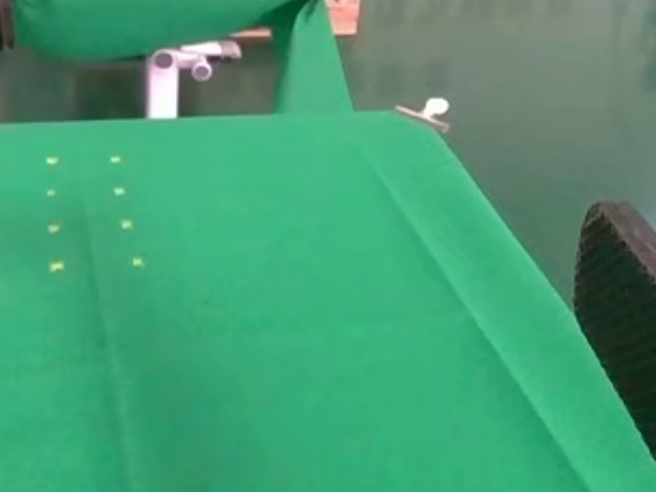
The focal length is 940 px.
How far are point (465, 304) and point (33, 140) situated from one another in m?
0.491

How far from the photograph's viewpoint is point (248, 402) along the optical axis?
715mm

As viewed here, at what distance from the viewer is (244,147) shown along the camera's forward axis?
101.4 centimetres

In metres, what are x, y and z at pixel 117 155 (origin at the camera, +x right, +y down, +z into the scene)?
(-0.225, -0.096, 0.976)

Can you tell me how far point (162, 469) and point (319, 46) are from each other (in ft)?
3.262

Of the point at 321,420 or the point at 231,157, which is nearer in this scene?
the point at 321,420

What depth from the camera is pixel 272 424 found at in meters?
0.701

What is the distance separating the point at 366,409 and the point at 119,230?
307 millimetres

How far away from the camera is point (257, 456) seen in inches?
26.60

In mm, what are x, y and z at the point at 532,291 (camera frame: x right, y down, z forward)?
(176, 38, 850)

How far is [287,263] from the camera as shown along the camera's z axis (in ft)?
2.813

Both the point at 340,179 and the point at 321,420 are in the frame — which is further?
the point at 340,179

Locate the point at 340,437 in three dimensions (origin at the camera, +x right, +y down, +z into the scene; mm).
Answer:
(7, 138, 696)

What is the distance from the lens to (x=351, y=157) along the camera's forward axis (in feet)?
3.321

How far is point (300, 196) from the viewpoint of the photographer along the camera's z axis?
0.944 meters

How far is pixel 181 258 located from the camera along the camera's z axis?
0.850 m

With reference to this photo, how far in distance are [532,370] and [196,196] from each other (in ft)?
1.195

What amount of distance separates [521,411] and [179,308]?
286 mm

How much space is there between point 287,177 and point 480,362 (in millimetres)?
305

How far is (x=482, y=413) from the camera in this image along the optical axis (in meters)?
0.724
